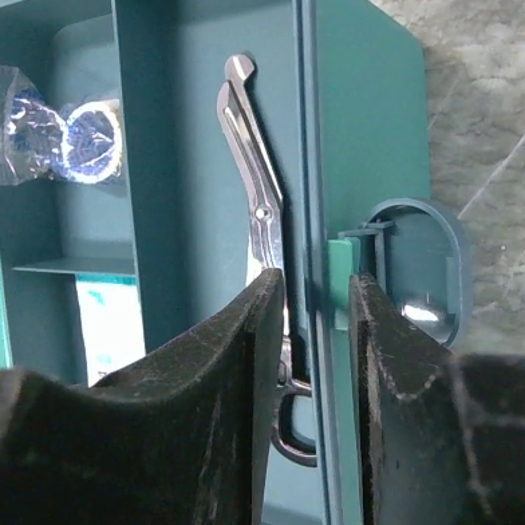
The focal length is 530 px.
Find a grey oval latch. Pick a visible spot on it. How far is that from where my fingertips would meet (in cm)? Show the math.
Where the fingertips would meet: at (324, 275), depth ≈ 14.9 cm
Grey oval latch: at (415, 247), depth ≈ 15.5 cm
Ahead = object depth − fingertip depth = 15.5 − 14.9 = 0.6 cm
Right of the fingertips ≈ 2.7 cm
Down from the fingertips ≈ -0.8 cm
Straight-line distance = √(ahead² + right² + down²) = √(0.6² + 2.7² + (-0.8)²) = 2.9 cm
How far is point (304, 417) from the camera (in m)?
0.19
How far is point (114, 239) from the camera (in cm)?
22.0
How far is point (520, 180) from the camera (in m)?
0.25
